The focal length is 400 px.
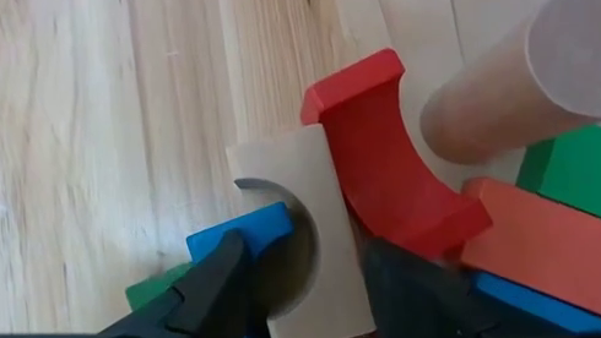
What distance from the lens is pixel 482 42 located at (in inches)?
5.18

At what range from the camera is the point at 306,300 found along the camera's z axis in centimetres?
9.1

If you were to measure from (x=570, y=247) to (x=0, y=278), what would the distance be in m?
0.162

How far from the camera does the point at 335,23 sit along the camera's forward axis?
0.126 metres

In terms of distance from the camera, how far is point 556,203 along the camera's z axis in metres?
0.113

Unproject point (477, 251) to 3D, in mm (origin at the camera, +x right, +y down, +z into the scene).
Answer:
(48, 22, 110)

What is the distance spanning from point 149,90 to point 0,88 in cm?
4.4

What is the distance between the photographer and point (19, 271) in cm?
10.8

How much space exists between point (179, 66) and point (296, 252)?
0.066 metres

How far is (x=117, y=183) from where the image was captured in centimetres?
11.4

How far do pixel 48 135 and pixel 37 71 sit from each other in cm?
1.9

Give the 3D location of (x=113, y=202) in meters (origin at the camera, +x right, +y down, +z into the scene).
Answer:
(-0.056, 0.010, 0.113)

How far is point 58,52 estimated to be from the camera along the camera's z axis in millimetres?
114

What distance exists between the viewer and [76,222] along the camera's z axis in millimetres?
112

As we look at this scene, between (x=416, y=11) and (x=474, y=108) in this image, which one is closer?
(x=474, y=108)

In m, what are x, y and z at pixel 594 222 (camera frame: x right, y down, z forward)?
(0.080, 0.015, 0.114)

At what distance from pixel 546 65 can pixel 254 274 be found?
2.96 inches

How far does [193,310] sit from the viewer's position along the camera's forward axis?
0.206ft

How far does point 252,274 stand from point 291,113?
5.1 centimetres
